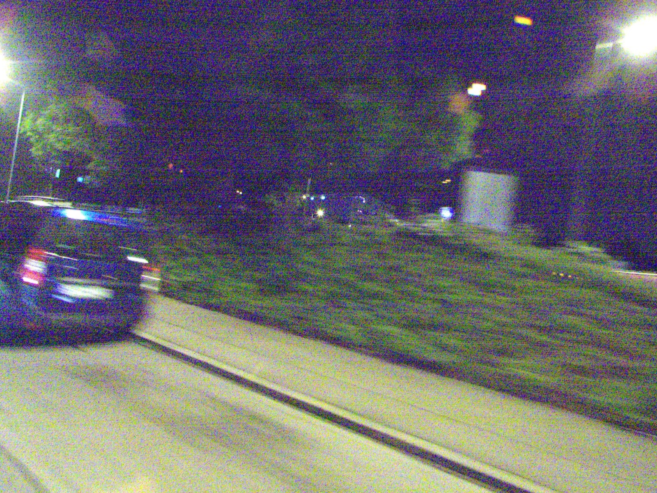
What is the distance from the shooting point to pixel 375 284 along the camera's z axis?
9525 mm

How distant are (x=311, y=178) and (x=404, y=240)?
10.0 metres

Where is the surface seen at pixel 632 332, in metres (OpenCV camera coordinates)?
(4.97, 1.36, 6.47)

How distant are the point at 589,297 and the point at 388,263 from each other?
14.8ft

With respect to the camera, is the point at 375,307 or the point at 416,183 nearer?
the point at 375,307

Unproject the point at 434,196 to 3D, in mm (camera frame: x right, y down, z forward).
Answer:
(5639, -2527, 21400)

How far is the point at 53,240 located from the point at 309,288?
5573 millimetres

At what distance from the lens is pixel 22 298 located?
471 centimetres

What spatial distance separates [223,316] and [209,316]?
30cm

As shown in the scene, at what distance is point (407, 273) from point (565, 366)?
408 centimetres

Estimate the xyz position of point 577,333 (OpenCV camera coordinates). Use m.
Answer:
(4.21, 1.42, 6.72)

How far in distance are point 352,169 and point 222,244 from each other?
4.67 m

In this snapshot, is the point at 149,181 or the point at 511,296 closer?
the point at 511,296

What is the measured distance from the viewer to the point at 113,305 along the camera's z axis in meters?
5.41

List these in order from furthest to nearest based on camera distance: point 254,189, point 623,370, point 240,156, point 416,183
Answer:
point 254,189
point 416,183
point 240,156
point 623,370

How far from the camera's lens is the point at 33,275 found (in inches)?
185

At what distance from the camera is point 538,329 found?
7.01 metres

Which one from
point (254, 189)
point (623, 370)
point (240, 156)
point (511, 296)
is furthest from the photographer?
point (254, 189)

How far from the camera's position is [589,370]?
5.83 metres

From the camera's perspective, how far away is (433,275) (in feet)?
30.1

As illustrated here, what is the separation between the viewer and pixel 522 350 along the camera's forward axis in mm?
6407

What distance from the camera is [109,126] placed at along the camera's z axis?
14.9 meters
